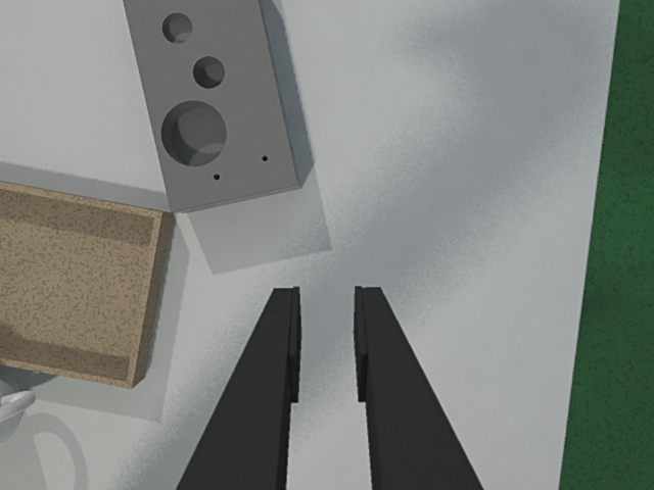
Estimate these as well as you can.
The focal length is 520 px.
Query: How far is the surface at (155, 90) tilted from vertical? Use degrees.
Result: 90
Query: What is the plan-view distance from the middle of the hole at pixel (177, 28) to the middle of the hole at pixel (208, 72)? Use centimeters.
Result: 4.0
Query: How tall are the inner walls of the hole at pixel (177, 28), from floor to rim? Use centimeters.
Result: 1.0
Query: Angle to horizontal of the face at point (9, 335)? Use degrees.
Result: 0
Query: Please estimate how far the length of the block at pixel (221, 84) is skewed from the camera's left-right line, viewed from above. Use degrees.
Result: 78
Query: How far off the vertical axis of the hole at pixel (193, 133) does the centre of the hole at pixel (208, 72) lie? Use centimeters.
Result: 4.7
